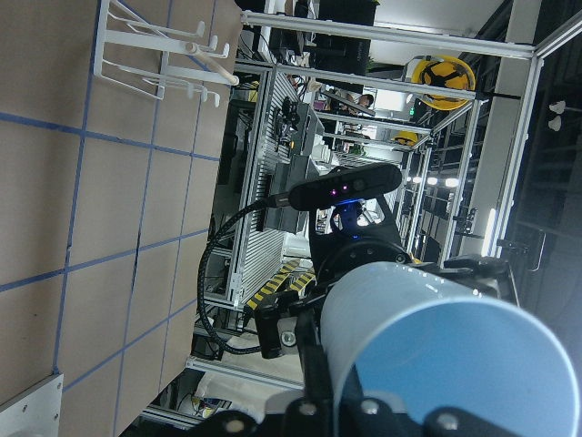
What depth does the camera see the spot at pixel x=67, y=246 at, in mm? That's 726 millimeters.
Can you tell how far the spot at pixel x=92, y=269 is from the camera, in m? 0.811 meters, roughly.
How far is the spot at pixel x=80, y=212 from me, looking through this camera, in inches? Roughly 29.2 inches from the viewpoint.
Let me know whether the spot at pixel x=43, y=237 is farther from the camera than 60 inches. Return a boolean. False
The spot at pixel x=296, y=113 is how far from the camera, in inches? Close to 93.7 inches.
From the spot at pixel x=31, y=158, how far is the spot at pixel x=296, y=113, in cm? 188.6 centimeters
